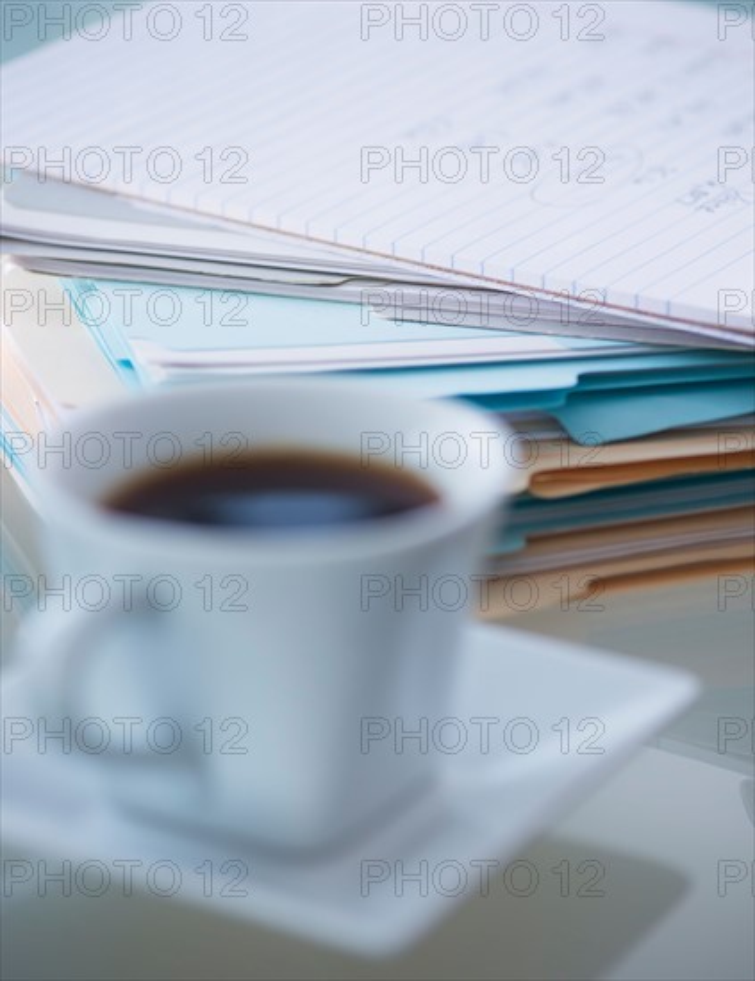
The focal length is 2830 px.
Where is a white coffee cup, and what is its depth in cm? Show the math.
Position in the image: (257, 609)
Edge pixels: (104, 787), (439, 405)
Span in the image = sqrt((439 - 104)^2 + (787 - 405)^2) = 508 px
Physical span: about 8.8 cm
Distance = focal length * physical span / span in the image = 2830 * 8.8 / 508 = 49.0 cm
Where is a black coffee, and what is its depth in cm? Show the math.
Position in the image: (272, 493)
Edge pixels: (104, 500), (432, 489)
Span in the image = sqrt((432 - 104)^2 + (500 - 489)^2) = 328 px
Physical span: about 6.0 cm
Distance = focal length * physical span / span in the image = 2830 * 6.0 / 328 = 51.8 cm
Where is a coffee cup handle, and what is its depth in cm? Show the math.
Position in the image: (61, 653)
Edge pixels: (25, 692), (111, 603)
Span in the image = sqrt((111 - 25)^2 + (692 - 603)^2) = 124 px
Physical span: about 2.1 cm
Distance = focal length * physical span / span in the image = 2830 * 2.1 / 124 = 47.9 cm
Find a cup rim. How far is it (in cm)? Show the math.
Position in the image: (272, 541)
Edge pixels: (36, 487), (511, 484)
Span in the image = sqrt((511 - 36)^2 + (487 - 484)^2) = 475 px
Physical span: about 8.0 cm
Distance = focal length * physical span / span in the image = 2830 * 8.0 / 475 = 47.7 cm
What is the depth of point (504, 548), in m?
0.618
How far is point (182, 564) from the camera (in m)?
0.467
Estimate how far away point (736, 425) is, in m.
0.640
